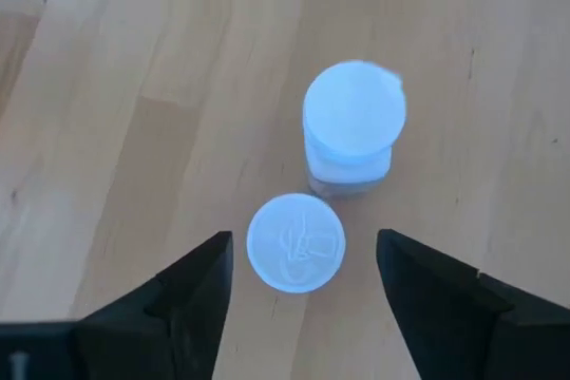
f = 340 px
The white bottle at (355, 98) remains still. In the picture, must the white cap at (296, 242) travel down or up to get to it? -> Up
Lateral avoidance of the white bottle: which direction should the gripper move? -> Left
